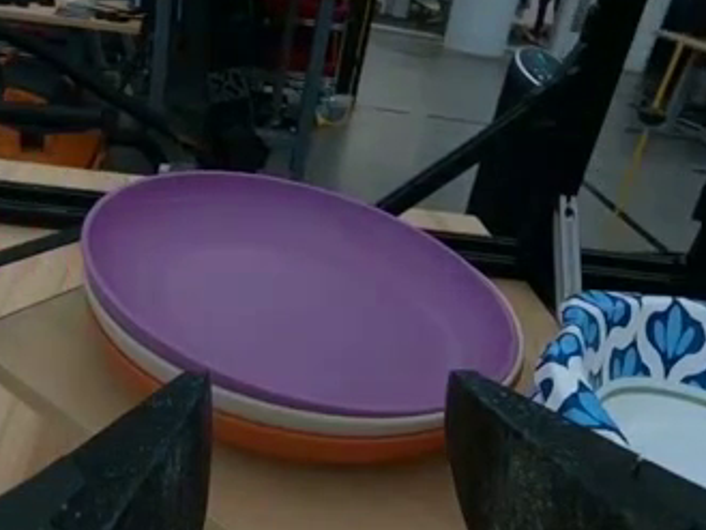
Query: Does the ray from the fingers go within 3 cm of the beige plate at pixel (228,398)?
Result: No.
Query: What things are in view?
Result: Stacked plates, patterned cloth, white dish, gripper fingers, wooden surface, black frame
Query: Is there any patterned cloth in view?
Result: Yes, there is a white cloth with a blue pattern on the right.
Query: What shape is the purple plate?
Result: The purple plate is round.
